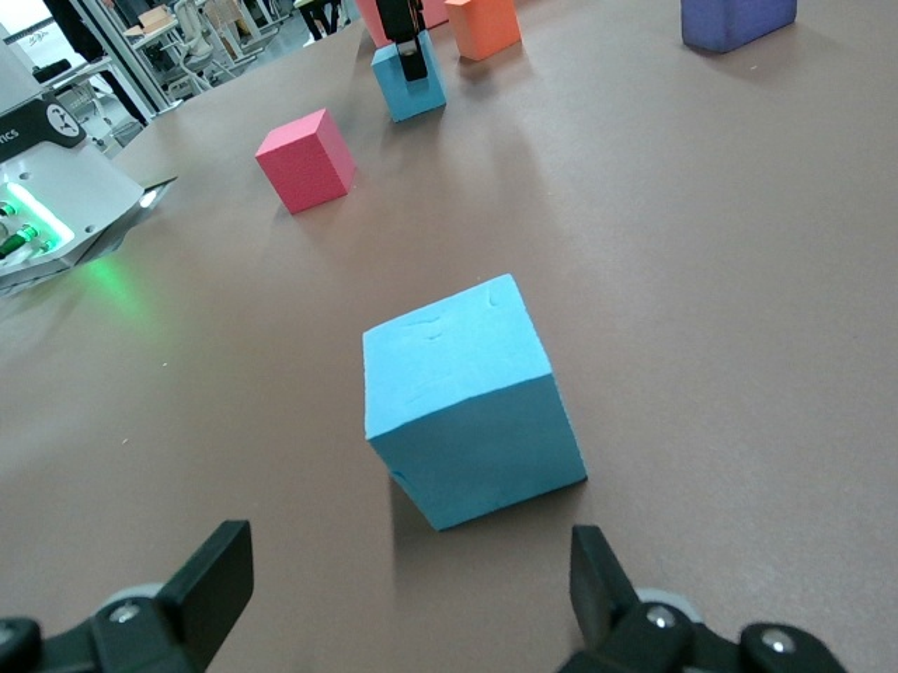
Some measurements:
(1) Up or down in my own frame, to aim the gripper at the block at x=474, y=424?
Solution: Up.
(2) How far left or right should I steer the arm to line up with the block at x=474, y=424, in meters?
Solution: 0.018 m right.
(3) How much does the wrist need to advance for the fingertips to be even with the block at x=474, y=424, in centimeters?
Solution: 1.5 cm.
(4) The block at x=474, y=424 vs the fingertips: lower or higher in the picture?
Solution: Higher.
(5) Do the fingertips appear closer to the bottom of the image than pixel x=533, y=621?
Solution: No.
